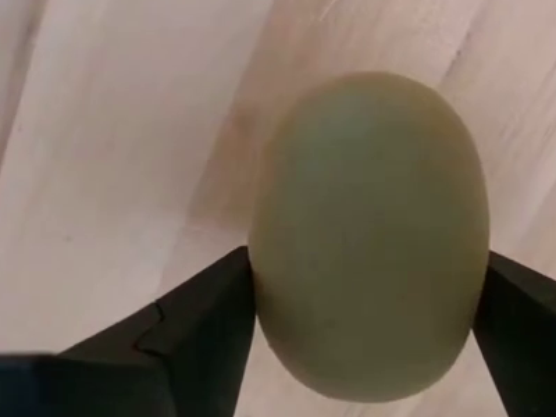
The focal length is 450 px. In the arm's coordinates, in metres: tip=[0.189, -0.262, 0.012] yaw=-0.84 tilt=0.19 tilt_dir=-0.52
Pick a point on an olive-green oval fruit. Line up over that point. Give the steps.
Olive-green oval fruit: at (370, 231)
Where the gripper would land: (363, 270)
Offset right in the picture ≈ -0.006 m
Offset up in the picture ≈ 0.020 m
Picture right, in the arm's axes = (cos(yaw), sin(yaw)) = (cos(-0.84), sin(-0.84)) = (0.667, -0.745)
Picture up, in the arm's axes = (-sin(yaw), cos(yaw)) = (0.745, 0.667)
Move = offset right × picture right + offset up × picture up = -0.006 × (0.667, -0.745) + 0.020 × (0.745, 0.667) = (0.011, 0.018) m
New position = tip + move = (0.189, -0.262) + (0.011, 0.018) = (0.200, -0.244) m
Distance to move = √(0.011² + 0.018²) = 0.021 m
Lined up already (within 0.02 m)? 0.021 ≥ 0.02, so no
